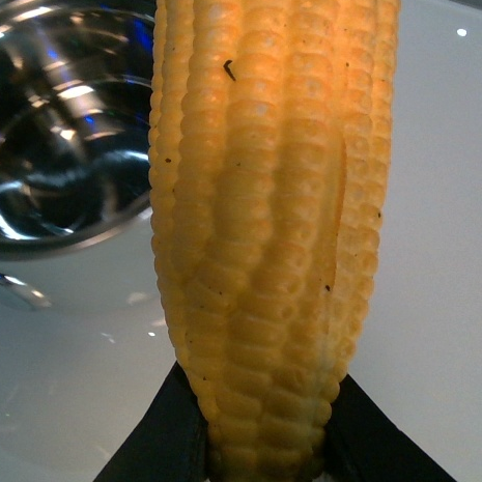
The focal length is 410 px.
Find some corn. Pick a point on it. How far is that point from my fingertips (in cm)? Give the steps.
Where the fingertips would meet: at (249, 330), depth: about 10.0 cm
Corn: at (271, 116), depth: about 6.6 cm
Ahead = object depth - fingertip depth = 6.6 - 10.0 = -3.4 cm
Right of the fingertips: about 0.1 cm
Down from the fingertips: about -4.2 cm
Straight-line distance = sqrt(ahead^2 + right^2 + down^2) = sqrt((-3.4)^2 + 0.1^2 + (-4.2)^2) = 5.4 cm
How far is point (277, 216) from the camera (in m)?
0.065
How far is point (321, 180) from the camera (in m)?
0.066
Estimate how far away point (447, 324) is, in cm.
33.4
